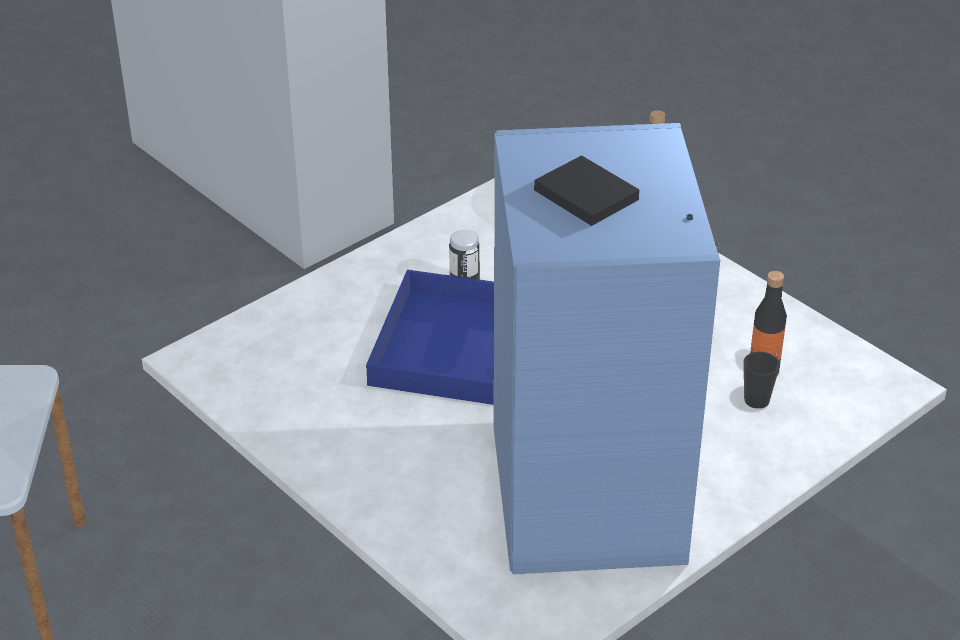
Q: How much distance lies between the bottle seen at column 770, row 319 and the jar seen at column 464, row 254, point to point? Use m.
A: 0.63
Q: Which lies at a shorter distance from the camera: the box seen at column 586, row 190 or the jar seen at column 464, row 254?
A: box
Q: How much distance separates the camera from the bin seen at column 437, row 339? Use m.
A: 3.50
Q: If you measured straight from the box seen at column 586, row 190 to the bin seen at column 437, row 339 with a ruler, what would you get? Use m.
A: 0.85
Q: Compared with pixel column 687, row 543, is pixel column 478, row 301 farther from the camera? True or false?
A: True
Q: Depth check: is pixel column 488, row 166 in front of pixel column 655, row 558 from the camera's point of view? True or false?
A: False
